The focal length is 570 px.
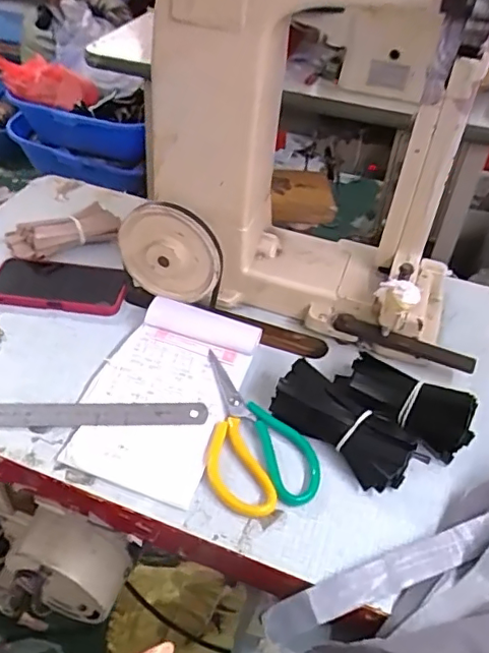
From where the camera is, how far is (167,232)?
0.627 metres

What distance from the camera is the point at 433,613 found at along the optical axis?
0.459 meters

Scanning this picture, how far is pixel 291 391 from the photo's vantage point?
580mm

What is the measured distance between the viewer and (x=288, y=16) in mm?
541

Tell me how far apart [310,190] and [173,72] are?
3.262 ft

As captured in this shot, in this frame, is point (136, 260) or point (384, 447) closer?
point (384, 447)

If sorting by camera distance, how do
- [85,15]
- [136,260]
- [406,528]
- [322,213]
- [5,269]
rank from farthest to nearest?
[85,15] → [322,213] → [5,269] → [136,260] → [406,528]

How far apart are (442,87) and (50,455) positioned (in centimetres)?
52.9

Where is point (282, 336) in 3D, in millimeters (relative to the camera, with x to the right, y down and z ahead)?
(46, 12, 715)

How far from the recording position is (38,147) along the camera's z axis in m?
1.839

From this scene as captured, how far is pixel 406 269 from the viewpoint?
64.4 cm

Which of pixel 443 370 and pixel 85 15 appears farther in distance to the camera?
pixel 85 15

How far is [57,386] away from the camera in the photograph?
0.592 m

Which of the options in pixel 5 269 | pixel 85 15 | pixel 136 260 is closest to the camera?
pixel 136 260

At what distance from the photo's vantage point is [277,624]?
0.463 m

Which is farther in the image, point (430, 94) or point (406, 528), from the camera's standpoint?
point (430, 94)

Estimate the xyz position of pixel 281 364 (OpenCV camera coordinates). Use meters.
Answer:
(0.042, 0.044, 0.662)

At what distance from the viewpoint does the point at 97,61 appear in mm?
1540

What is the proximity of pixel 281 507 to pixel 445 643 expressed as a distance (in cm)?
16.1

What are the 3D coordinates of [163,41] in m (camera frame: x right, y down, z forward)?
(-0.080, -0.280, 0.547)

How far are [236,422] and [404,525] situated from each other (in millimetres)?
180

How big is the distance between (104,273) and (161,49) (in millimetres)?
291

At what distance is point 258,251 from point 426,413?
289 mm
